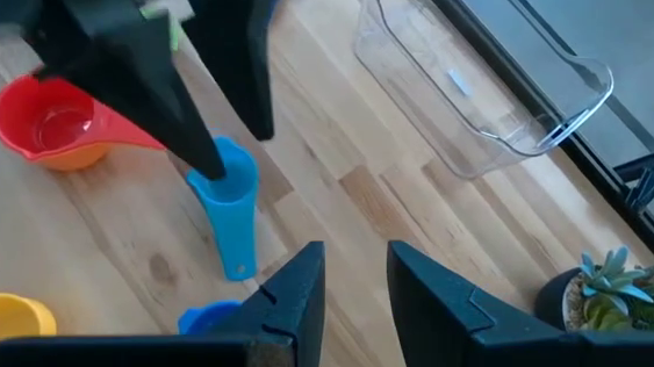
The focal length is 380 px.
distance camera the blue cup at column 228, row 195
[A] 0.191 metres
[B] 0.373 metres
B

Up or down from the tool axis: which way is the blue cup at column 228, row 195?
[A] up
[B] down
B

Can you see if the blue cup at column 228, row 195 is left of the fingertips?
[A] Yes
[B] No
A

